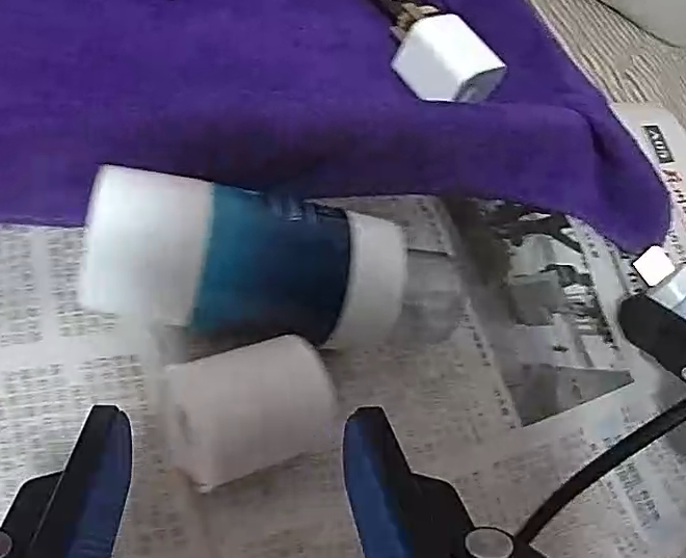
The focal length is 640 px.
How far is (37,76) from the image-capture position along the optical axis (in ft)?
0.576

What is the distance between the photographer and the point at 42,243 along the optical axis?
0.517ft

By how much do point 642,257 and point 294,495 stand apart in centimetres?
17.5

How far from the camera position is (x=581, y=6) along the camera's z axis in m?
0.346

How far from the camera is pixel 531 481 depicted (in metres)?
0.179

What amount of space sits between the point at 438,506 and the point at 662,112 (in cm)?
28.0

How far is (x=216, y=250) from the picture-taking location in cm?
13.9

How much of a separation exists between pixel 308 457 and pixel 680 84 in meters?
0.335

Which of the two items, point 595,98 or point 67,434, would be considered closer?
point 67,434

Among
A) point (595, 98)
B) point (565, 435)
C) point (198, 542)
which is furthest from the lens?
point (595, 98)

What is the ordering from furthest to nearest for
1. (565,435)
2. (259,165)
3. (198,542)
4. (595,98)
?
(595,98)
(565,435)
(259,165)
(198,542)

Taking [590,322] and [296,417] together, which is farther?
[590,322]

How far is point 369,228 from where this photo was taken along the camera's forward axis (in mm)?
156

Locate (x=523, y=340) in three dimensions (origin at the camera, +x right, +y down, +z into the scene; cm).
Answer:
(5.9, 2.0, 20.3)

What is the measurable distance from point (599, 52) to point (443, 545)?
1.041ft

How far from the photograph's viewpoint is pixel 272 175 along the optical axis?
174 mm

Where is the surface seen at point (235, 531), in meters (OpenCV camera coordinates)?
(-0.024, 0.060, 0.143)

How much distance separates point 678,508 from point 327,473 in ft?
0.422

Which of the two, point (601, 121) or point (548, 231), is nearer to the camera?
point (601, 121)

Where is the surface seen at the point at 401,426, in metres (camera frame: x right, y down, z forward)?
(0.017, 0.040, 0.172)

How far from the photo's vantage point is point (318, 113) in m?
0.164

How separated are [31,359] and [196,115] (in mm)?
73

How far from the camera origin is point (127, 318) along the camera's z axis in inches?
6.22
